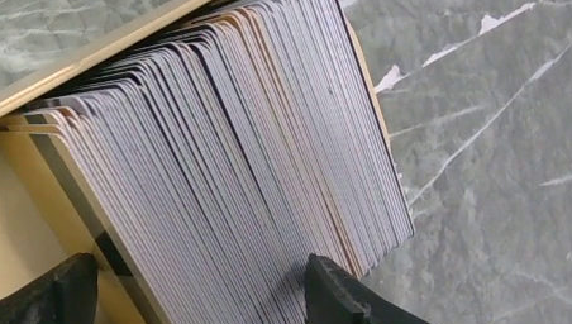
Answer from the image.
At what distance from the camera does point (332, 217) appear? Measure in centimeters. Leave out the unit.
15.7
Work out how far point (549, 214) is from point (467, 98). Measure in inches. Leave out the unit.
4.5
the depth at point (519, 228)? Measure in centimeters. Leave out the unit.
33.3
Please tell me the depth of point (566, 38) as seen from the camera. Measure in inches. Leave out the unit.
13.4
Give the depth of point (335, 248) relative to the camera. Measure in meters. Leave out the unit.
0.159
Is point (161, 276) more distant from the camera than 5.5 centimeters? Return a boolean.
True
